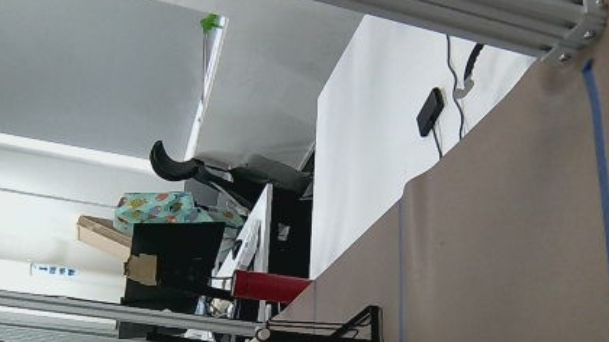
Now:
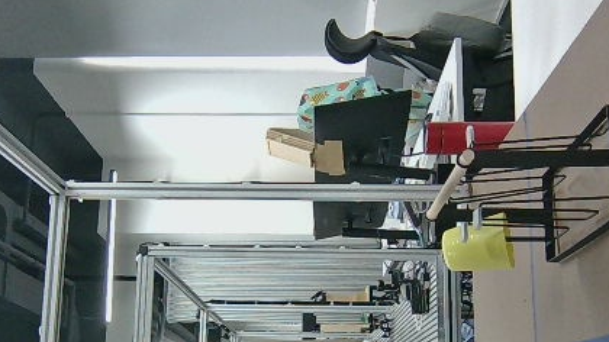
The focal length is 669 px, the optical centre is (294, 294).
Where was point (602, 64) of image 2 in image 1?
[370, 270]
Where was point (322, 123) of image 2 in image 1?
[140, 238]
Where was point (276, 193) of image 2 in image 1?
[91, 311]
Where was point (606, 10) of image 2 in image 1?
[376, 232]
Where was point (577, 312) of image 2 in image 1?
out of view
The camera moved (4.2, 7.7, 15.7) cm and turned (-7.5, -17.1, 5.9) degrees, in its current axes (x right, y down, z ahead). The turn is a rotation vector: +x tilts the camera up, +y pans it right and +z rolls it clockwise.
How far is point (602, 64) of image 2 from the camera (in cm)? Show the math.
Same point in image 1: (370, 270)
Lens distortion: small
Without the rotation = (370, 270) rotated by (7.5, 17.1, -5.9) degrees = (581, 156)
Disparity in y = 156 - 64 = 92 px
Pixels from centre = 156 - 294 = -138 px
Depth = (focal length × move down - pixels from centre × move ahead) / disparity = (669 × 7.7 - (-138) × 15.7) / 92 = (5151.3 - (-2166.6)) / 92 = 7317.9 / 92 = 79.5 cm
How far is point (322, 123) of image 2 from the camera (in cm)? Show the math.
Same point in image 1: (140, 238)
Lens distortion: small
Without the rotation = (140, 238) rotated by (7.5, 17.1, -5.9) degrees = (332, 156)
Disparity in y = 156 - 123 = 33 px
Pixels from centre = 156 - 294 = -138 px
Depth = (focal length × move down - pixels from centre × move ahead) / disparity = (669 × 7.7 - (-138) × 15.7) / 33 = (5151.3 - (-2166.6)) / 33 = 7317.9 / 33 = 221.8 cm
